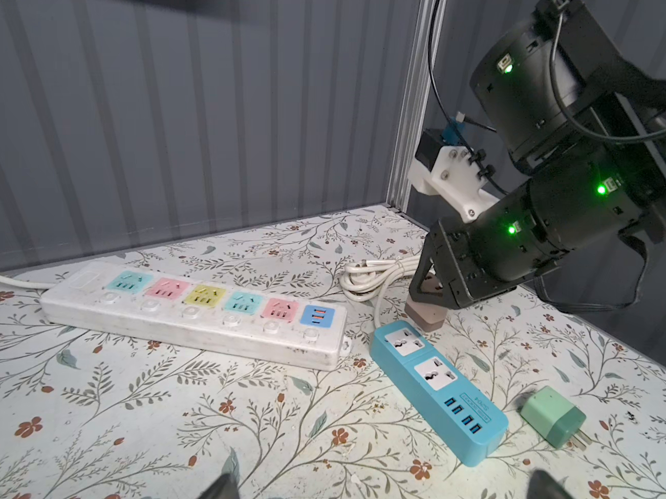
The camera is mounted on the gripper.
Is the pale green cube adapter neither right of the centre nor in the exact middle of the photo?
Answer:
no
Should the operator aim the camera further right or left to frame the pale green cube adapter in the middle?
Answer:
right
